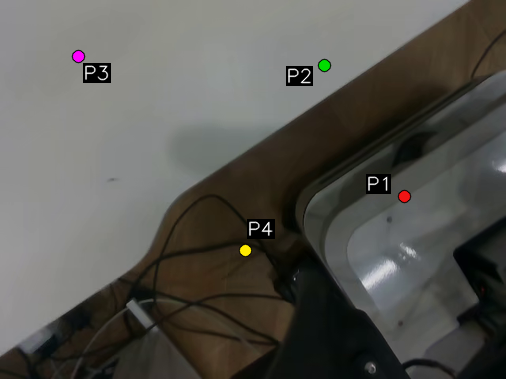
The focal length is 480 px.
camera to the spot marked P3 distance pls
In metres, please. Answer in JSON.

{"answer_m": 0.319}

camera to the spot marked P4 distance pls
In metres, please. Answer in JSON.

{"answer_m": 1.355}

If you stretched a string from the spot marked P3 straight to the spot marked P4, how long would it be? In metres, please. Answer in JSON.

{"answer_m": 1.067}

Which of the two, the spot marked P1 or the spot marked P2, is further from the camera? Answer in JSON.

{"answer": "spot marked P1"}

